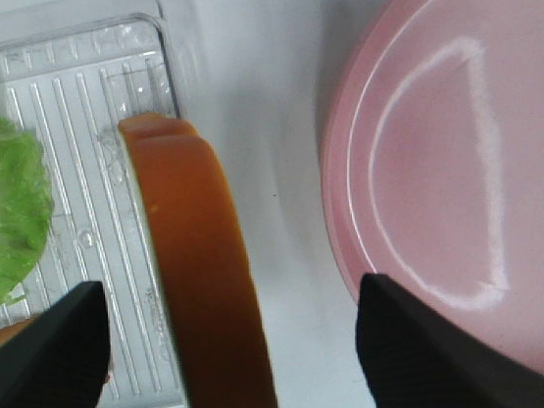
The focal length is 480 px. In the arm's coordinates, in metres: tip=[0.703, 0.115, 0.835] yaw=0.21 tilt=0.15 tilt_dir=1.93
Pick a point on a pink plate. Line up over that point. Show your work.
Pink plate: at (433, 152)
Going straight down, the gripper lands at: (228, 311)
Gap right in the picture: about 0.091 m
Gap up in the picture: about 0.027 m
Picture right, in the arm's axes = (cos(yaw), sin(yaw)) = (cos(0.21), sin(0.21)) = (0.978, 0.208)
Picture up, in the arm's axes = (-sin(yaw), cos(yaw)) = (-0.208, 0.978)
Move = gap right * picture right + gap up * picture up = 0.091 * (0.978, 0.208) + 0.027 * (-0.208, 0.978) = (0.083, 0.045) m
Goal = tip + move = (0.703, 0.115) + (0.083, 0.045) = (0.786, 0.160) m
Length of the move = sqrt(0.083^2 + 0.045^2) = 0.094 m
Already lined up (within 0.02 m)? 0.094 >= 0.02, so no
